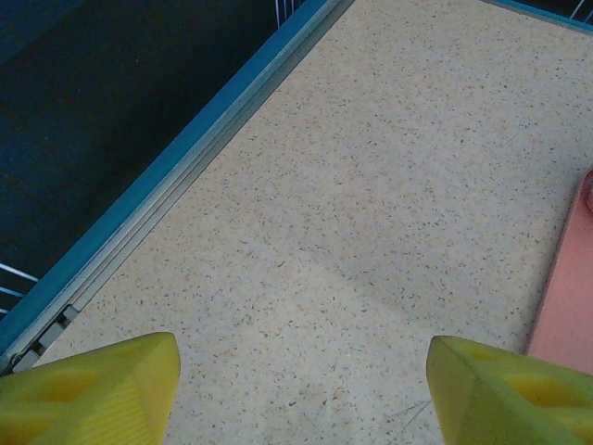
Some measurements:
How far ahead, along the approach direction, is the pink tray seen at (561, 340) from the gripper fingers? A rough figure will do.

~16 cm

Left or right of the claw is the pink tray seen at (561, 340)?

Right

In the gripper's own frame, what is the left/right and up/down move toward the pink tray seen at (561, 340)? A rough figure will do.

22 cm right, 15 cm down

